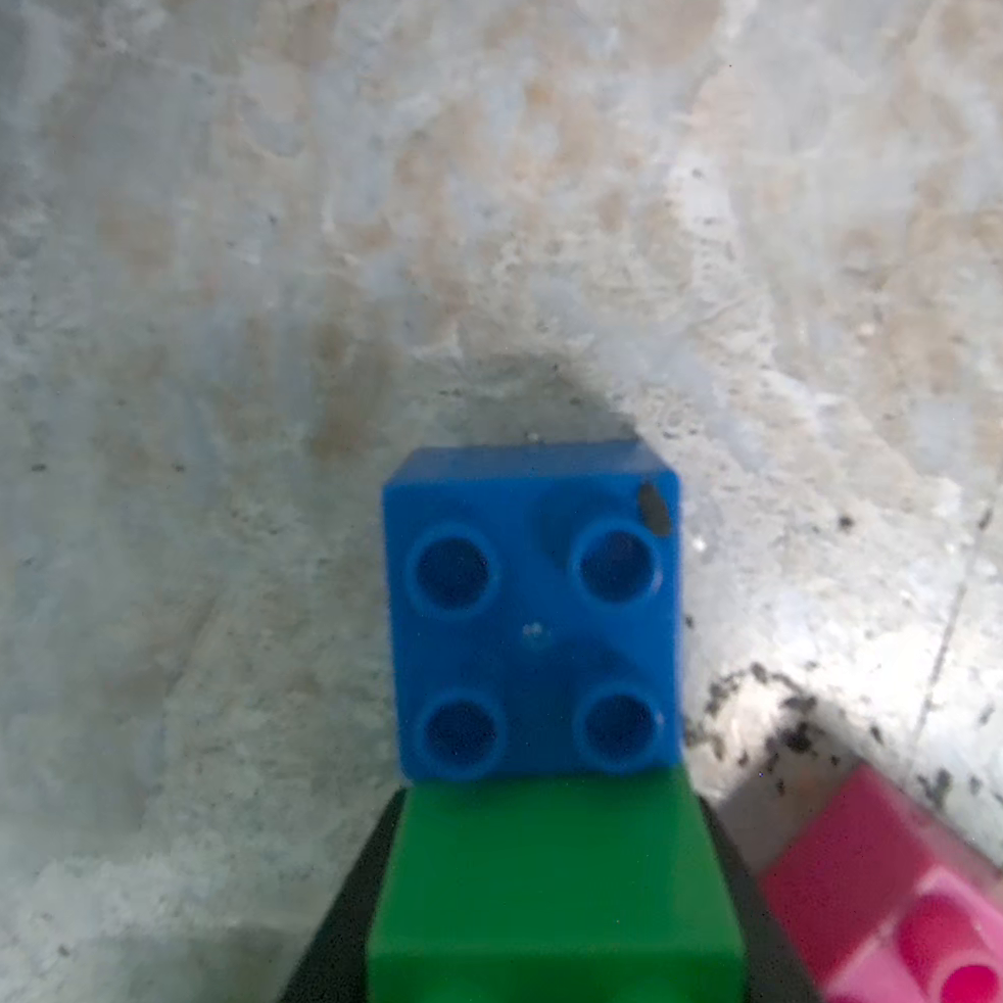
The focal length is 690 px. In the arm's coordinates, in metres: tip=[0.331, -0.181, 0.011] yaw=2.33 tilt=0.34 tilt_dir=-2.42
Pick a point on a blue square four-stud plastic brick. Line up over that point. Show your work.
Blue square four-stud plastic brick: pixel (536, 612)
Spot straight below the gripper: (542, 784)
Gap right in the image ≈ 0.000 m
Gap up in the image ≈ 0.033 m
Image right, in the arm's axes = (cos(yaw), sin(yaw)) = (cos(2.33), sin(2.33)) = (-0.688, 0.725)
Image up, in the arm's axes = (-sin(yaw), cos(yaw)) = (-0.725, -0.688)
Move = gap right · image right + gap up · image up = 0.000 · (-0.688, 0.725) + 0.033 · (-0.725, -0.688) = (-0.024, -0.023) m
New position = tip + move = (0.331, -0.181) + (-0.024, -0.023) = (0.307, -0.204) m
Length of the move = √((-0.024)² + (-0.023)²) = 0.033 m
Lined up before moving (within 0.02 m)? 0.033 ≥ 0.02, so no
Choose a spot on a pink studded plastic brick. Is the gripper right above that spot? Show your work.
Pink studded plastic brick: pixel (922, 912)
Spot straight below the gripper: (542, 784)
Gap right in the image ≈ 0.048 m
Gap up in the image ≈ -0.005 m
Image right, in the arm's axes = (cos(yaw), sin(yaw)) = (cos(2.33), sin(2.33)) = (-0.688, 0.725)
Image up, in the arm's axes = (-sin(yaw), cos(yaw)) = (-0.725, -0.688)
Move = gap right · image right + gap up · image up = 0.048 · (-0.688, 0.725) + (-0.005) · (-0.725, -0.688) = (-0.029, 0.038) m
New position = tip + move = (0.331, -0.181) + (-0.029, 0.038) = (0.302, -0.143) m
Length of the move = √((-0.029)² + 0.038²) = 0.048 m
Lined up (within 0.02 m)? 0.048 ≥ 0.02, so no
